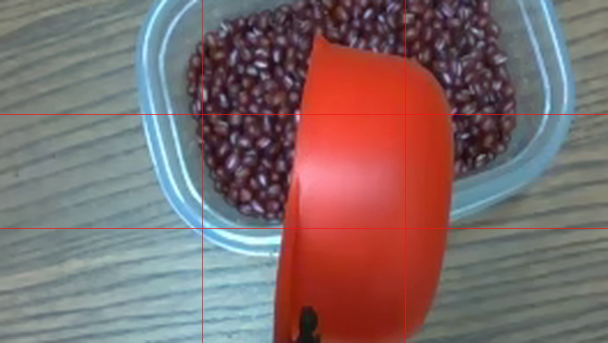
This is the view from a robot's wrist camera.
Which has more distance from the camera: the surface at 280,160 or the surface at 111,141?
The surface at 111,141 sits farther back.
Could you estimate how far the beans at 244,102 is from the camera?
The camera is 12.2 inches from the beans at 244,102.
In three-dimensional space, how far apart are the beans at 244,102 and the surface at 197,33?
Roughly 1.4 inches.
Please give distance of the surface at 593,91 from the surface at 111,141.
Roughly 8.9 inches.
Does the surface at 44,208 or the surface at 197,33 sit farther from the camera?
The surface at 44,208, it's more distant.
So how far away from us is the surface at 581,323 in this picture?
The surface at 581,323 sits about 13.2 inches away.
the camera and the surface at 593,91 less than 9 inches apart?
no
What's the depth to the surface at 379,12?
Close to 12.4 inches.
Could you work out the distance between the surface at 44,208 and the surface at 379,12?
Somewhere around 7.0 inches.
